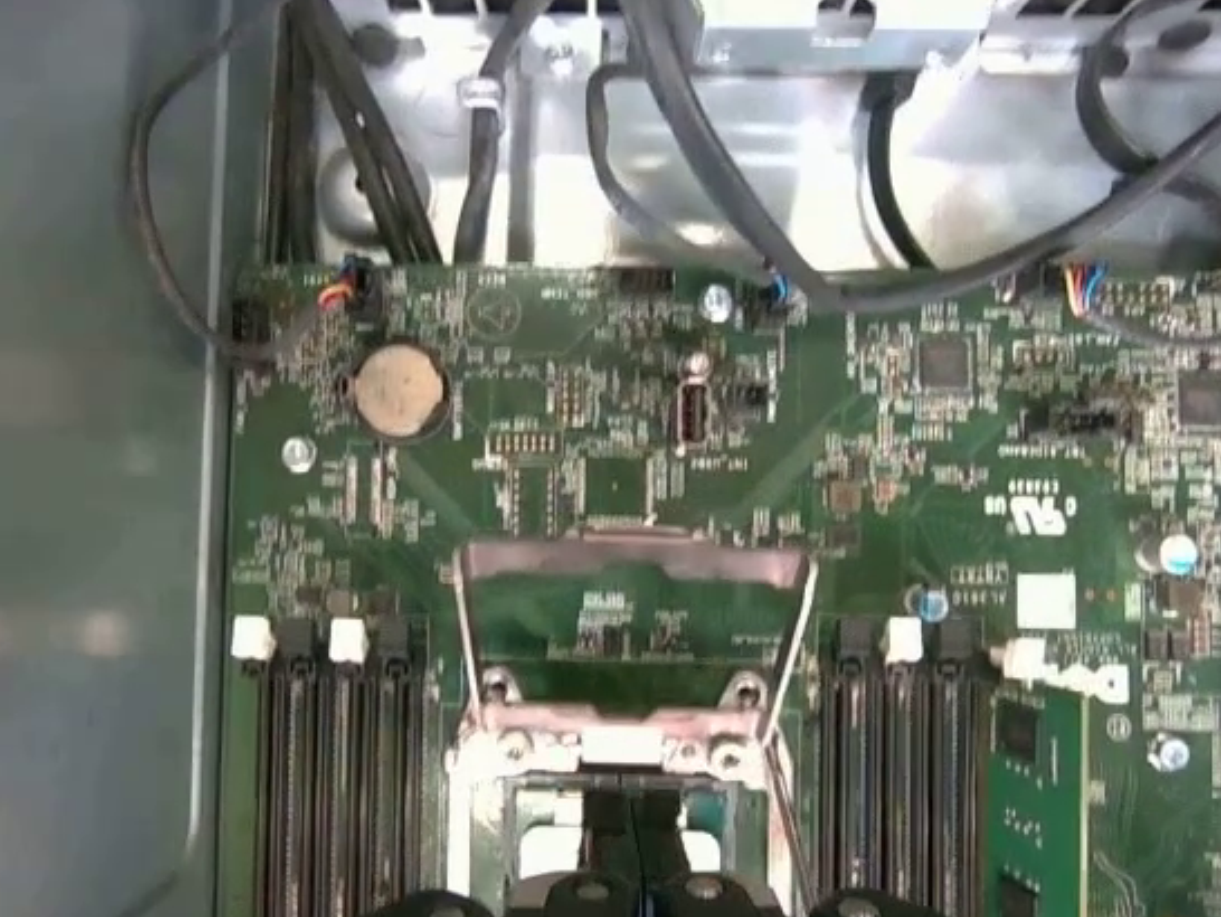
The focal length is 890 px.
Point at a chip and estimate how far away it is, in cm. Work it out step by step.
Pixel: (1204, 392)
Edges: (1204, 372), (1204, 428)
Size in pixels = 428 − 372 = 56 px
Actual size ≈ 1.3 cm
Depth = focal length × actual size / size in pixels = 890 × 1.3 / 56 = 20.7 cm
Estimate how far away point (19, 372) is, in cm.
13.4
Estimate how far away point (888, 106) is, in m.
0.208
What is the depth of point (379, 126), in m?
0.213
